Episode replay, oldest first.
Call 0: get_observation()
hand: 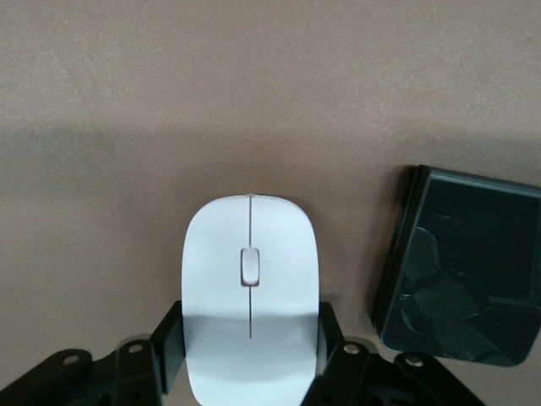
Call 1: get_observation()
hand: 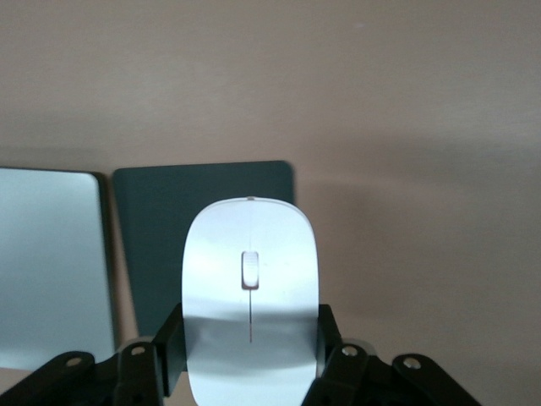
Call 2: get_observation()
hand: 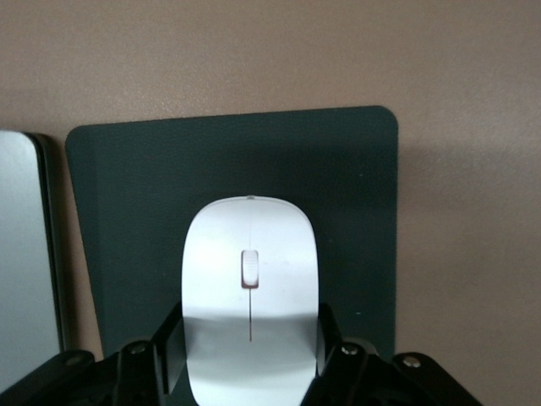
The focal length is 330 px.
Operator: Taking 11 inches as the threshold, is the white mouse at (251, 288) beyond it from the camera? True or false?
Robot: false
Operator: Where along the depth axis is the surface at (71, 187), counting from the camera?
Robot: It's roughly 6.5 inches from the lens.
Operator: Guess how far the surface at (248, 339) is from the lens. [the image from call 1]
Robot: Approximately 5.4 inches.
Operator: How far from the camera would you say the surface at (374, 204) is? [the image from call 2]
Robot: I'd say 6.6 inches.
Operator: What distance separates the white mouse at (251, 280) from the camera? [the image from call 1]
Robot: Around 5.3 inches.
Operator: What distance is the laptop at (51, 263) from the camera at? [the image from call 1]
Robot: Roughly 12.0 inches.
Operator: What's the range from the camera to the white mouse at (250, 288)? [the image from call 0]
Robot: Around 5.4 inches.
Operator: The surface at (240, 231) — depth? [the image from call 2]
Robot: Depth: 5.4 inches.
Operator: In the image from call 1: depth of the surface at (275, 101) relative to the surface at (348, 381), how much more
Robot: Just about 6.6 inches.
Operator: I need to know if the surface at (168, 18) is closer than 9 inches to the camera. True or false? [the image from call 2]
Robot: true
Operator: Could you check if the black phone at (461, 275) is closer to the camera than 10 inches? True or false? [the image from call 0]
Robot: true
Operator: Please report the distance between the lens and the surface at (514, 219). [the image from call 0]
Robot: Maybe 5.3 inches.
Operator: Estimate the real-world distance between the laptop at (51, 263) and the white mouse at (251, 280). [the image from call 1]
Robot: It's about 10.4 inches.
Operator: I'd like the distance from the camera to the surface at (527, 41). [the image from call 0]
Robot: Its depth is about 5.1 inches.
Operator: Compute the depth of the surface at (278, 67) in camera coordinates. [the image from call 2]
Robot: 6.1 inches or so.
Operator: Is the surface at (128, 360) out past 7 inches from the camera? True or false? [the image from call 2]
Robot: false
